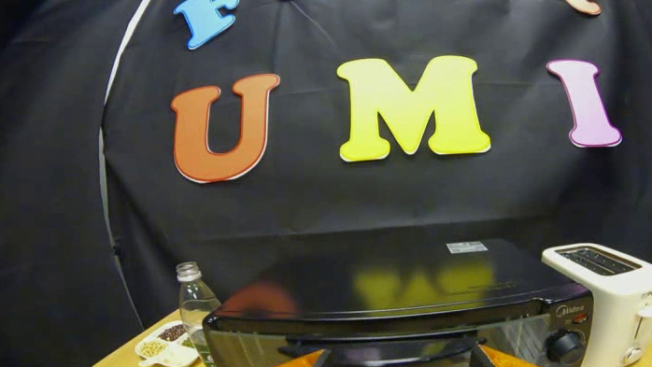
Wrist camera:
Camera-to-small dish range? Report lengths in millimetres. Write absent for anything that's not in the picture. 421 mm
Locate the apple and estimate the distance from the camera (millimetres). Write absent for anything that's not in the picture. absent
